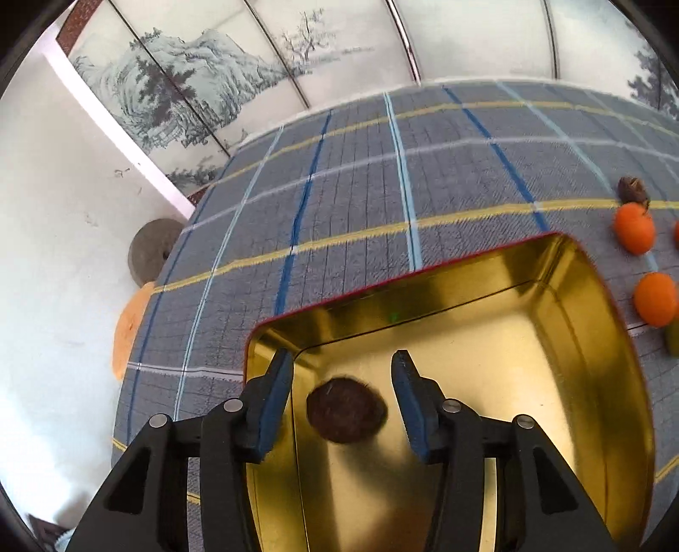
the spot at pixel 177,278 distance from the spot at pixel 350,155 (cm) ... 22.4
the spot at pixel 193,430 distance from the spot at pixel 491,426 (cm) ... 9.9
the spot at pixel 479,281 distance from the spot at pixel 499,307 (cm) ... 2.8
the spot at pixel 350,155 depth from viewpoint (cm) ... 23.6
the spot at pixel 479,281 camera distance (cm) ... 11.2
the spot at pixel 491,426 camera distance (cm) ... 6.7
